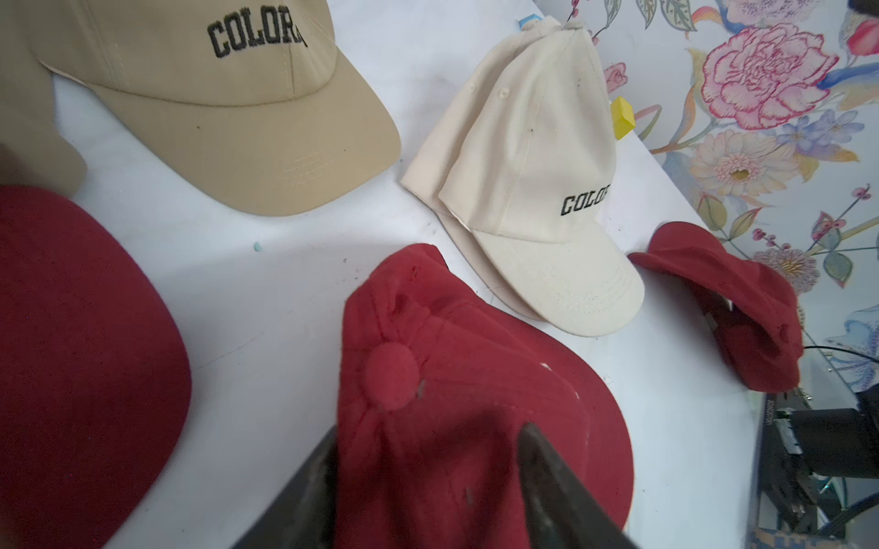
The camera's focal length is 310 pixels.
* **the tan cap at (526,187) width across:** 134 mm
